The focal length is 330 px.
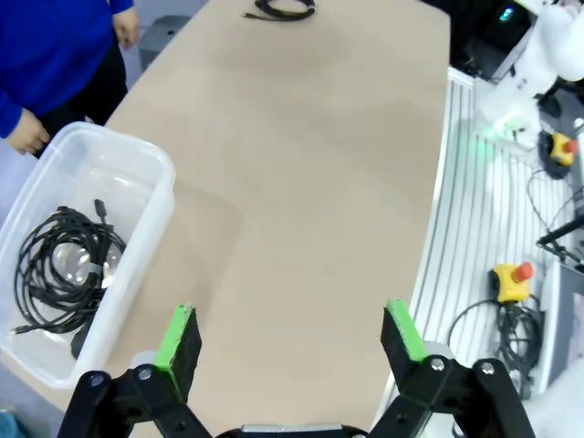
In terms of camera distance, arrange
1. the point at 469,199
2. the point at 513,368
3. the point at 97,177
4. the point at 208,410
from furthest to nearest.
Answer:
the point at 469,199 → the point at 513,368 → the point at 97,177 → the point at 208,410

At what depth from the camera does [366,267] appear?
48.4 centimetres

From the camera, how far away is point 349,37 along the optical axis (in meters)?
0.655

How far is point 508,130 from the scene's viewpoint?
75.4 centimetres

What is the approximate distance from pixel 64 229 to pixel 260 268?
0.296 m

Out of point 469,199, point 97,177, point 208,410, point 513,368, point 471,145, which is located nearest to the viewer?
point 208,410

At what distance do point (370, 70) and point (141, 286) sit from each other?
1.922 ft

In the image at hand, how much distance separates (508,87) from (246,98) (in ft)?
2.219

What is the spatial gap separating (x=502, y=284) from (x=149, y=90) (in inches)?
32.07

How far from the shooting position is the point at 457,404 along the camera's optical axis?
8.8cm

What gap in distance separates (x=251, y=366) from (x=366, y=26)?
75.2 centimetres

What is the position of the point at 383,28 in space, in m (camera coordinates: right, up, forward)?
(0.223, 0.476, 0.682)

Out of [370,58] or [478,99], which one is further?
[478,99]

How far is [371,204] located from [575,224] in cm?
48.2

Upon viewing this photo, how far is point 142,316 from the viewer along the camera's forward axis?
1.407ft

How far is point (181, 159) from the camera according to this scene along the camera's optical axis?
1.691ft

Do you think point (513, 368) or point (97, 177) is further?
point (513, 368)

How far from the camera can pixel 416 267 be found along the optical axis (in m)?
0.491

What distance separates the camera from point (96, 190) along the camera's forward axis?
0.473 metres

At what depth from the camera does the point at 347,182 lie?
0.529m

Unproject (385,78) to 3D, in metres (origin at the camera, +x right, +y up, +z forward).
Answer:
(0.195, 0.305, 0.620)

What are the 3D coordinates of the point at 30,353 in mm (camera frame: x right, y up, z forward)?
(-353, -173, 323)

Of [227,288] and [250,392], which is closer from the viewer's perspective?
[250,392]
